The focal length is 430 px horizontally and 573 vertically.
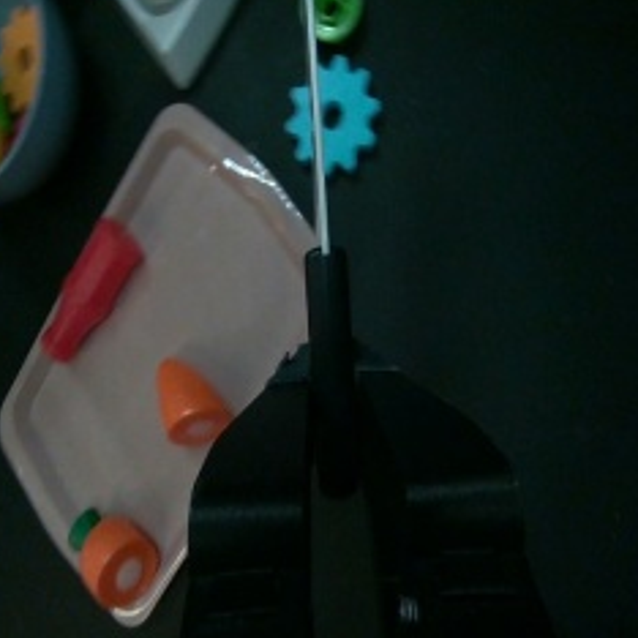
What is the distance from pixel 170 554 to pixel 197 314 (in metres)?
0.105

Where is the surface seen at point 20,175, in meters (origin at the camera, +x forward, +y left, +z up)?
(0.243, 0.175, 0.063)

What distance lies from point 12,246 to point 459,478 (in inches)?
12.74

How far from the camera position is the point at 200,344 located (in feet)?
0.827

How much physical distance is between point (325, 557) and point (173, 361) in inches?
4.64

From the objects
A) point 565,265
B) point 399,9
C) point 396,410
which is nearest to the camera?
point 396,410

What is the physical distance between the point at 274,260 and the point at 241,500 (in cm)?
18.0

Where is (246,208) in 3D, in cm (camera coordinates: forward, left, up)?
(25.1, 4.3, 4.9)

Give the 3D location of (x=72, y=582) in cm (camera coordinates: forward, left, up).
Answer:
(26.3, 15.4, -12.3)

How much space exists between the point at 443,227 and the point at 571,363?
0.262 ft

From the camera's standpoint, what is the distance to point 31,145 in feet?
0.780

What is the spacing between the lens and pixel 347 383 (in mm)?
110

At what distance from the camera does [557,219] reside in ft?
0.706

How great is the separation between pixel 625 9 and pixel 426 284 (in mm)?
142

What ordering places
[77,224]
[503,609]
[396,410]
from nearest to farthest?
1. [503,609]
2. [396,410]
3. [77,224]

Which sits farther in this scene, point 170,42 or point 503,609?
point 170,42

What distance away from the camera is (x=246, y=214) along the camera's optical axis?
25.1cm

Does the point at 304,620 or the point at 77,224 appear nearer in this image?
the point at 304,620

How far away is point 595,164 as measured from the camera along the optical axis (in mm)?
213

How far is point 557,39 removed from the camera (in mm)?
220

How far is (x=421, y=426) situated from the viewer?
0.087 m

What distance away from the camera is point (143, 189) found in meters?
0.264
